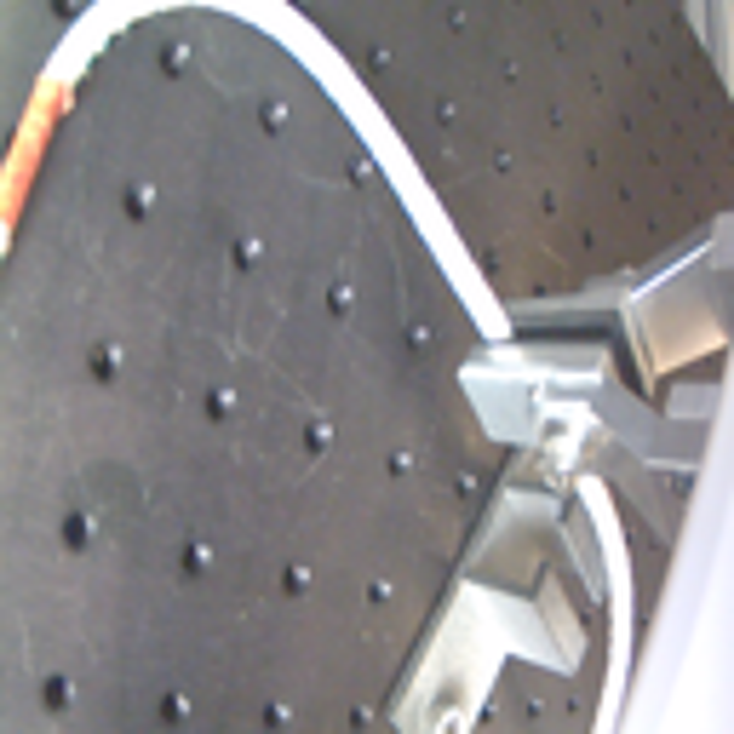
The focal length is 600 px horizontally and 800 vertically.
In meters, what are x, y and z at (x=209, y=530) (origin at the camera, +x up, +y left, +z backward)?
(-0.025, 0.031, -0.118)

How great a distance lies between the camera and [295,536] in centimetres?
13.0

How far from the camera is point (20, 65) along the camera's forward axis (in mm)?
96

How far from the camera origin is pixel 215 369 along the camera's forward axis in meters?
0.12

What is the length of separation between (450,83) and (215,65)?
2.81 inches

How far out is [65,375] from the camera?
4.00 inches

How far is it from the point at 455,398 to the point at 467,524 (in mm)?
27

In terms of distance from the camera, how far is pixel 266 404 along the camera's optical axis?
127mm

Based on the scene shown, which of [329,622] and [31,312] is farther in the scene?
[329,622]

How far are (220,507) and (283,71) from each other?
0.07 m

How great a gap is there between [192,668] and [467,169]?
0.12m

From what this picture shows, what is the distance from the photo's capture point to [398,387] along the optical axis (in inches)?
5.83

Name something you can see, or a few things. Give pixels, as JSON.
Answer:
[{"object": "long thin white cable", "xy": [432, 237]}]

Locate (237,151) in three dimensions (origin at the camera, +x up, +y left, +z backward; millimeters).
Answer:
(34, 26, -123)

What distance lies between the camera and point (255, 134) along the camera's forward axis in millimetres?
126

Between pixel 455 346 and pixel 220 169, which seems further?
pixel 455 346

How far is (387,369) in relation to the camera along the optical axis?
5.75 inches
